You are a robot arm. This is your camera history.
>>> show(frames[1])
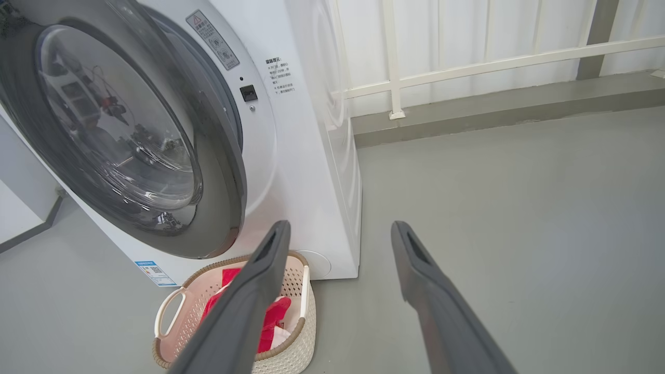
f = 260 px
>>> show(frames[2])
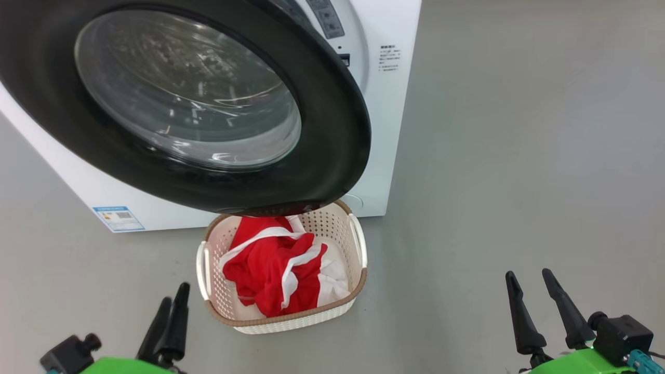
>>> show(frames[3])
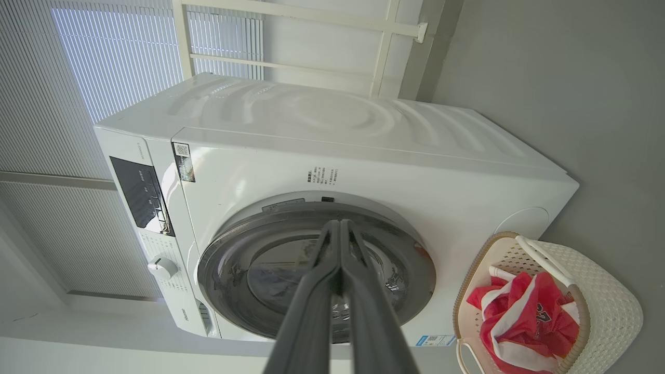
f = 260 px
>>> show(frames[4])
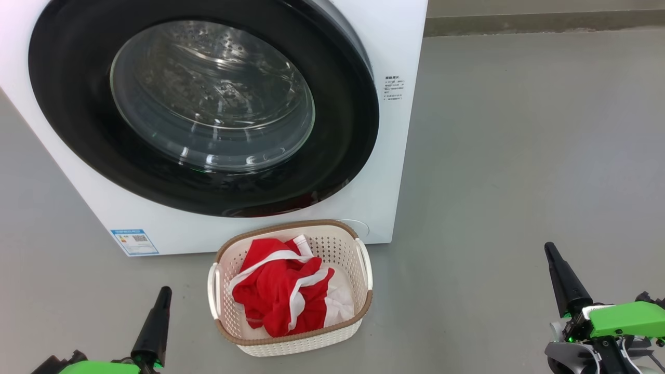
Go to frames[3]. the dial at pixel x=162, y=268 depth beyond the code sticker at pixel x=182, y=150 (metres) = 0.141
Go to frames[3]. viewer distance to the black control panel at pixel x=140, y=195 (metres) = 0.438
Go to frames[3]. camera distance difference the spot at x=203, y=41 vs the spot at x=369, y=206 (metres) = 0.609
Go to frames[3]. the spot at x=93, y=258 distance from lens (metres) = 1.638
